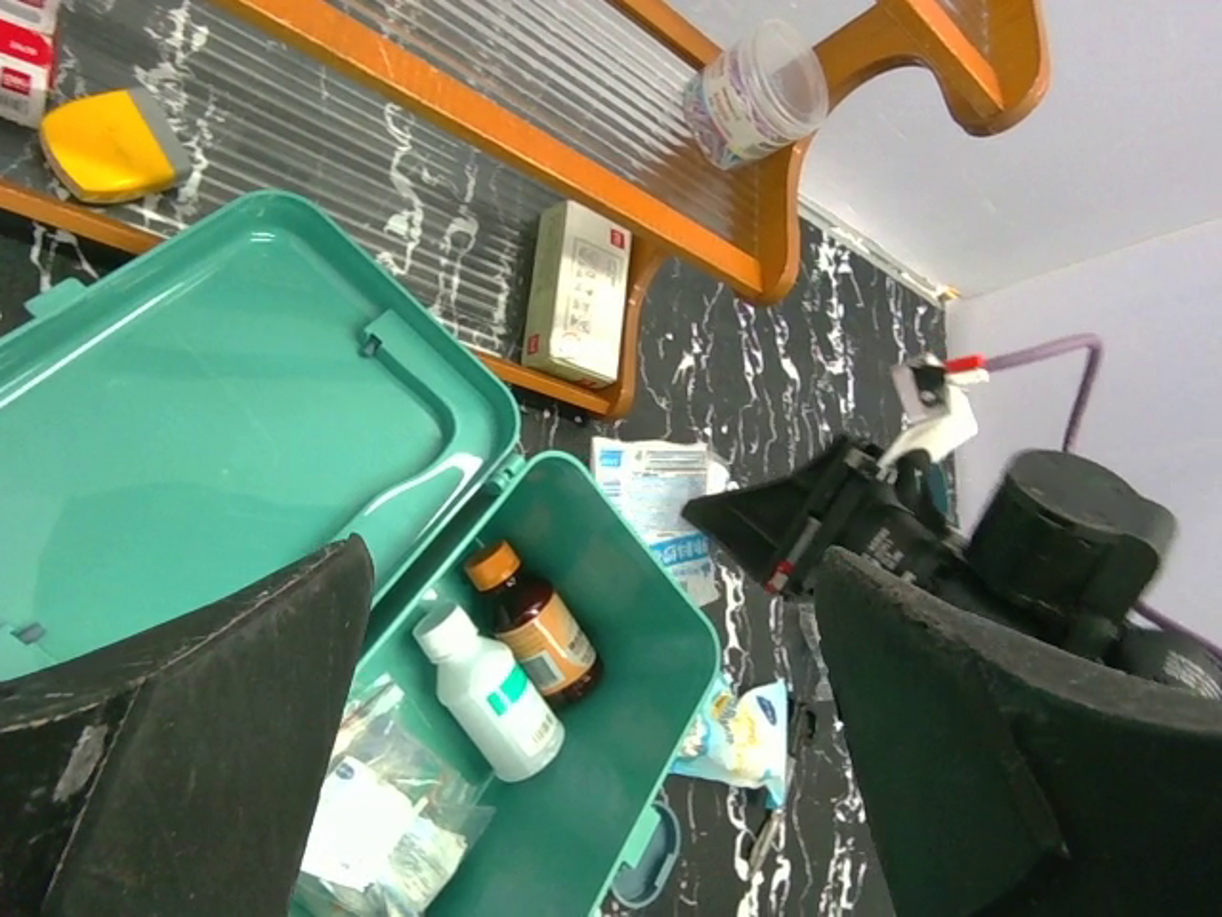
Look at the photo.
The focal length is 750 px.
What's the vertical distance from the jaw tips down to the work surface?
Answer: I'd estimate 0.280 m.
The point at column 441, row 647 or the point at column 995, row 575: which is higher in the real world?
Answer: It's the point at column 995, row 575.
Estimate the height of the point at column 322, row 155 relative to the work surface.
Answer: It's 0.000 m up.
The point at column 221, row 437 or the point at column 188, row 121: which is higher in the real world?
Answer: It's the point at column 221, row 437.
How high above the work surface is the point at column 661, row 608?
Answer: It's 0.102 m up.
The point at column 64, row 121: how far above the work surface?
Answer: It's 0.024 m up.
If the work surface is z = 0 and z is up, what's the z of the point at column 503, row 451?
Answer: It's 0.117 m up.
